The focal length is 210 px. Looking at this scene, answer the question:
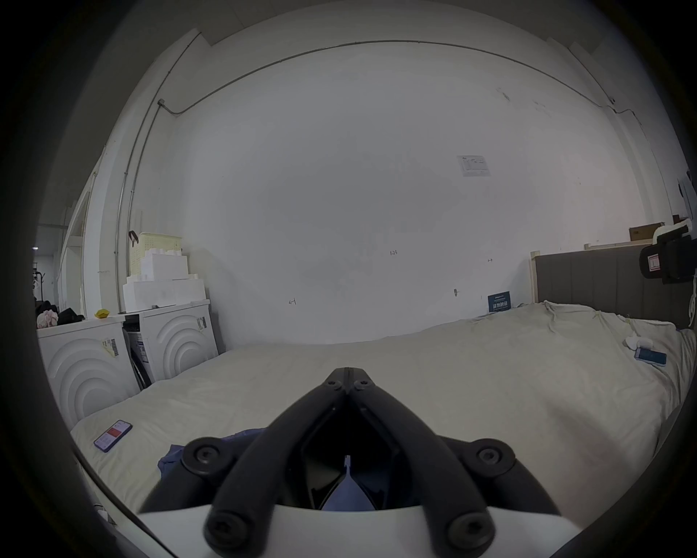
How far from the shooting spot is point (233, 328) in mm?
1297

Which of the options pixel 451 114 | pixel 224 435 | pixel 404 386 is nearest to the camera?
pixel 224 435

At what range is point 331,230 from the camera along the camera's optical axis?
3.926 feet

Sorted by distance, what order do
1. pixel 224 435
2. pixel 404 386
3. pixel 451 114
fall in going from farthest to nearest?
pixel 451 114, pixel 404 386, pixel 224 435

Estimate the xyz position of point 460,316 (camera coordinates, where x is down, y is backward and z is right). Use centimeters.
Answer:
(22.1, -111.5, 67.3)

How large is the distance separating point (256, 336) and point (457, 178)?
1.69 m

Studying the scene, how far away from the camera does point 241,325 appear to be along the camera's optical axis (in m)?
1.29

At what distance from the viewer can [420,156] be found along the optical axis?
1118 mm

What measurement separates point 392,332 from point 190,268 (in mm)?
1605

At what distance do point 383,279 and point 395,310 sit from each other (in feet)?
0.64

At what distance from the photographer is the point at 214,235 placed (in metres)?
1.30

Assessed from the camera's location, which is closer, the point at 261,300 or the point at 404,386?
the point at 404,386

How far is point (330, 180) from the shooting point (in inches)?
46.80

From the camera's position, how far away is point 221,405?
0.49m

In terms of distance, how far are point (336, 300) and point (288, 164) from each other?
3.162 feet

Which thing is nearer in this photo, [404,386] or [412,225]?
[404,386]

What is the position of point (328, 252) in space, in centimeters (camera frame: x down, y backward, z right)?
(-16.1, -120.2, -12.1)

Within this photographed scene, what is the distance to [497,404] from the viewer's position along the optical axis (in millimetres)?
347

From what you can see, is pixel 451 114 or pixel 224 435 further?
pixel 451 114

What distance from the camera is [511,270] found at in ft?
3.50

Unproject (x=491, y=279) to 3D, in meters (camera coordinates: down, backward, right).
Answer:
(-0.003, -1.090, 0.885)

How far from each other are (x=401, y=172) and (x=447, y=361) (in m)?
1.07

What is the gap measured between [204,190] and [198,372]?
4.542ft
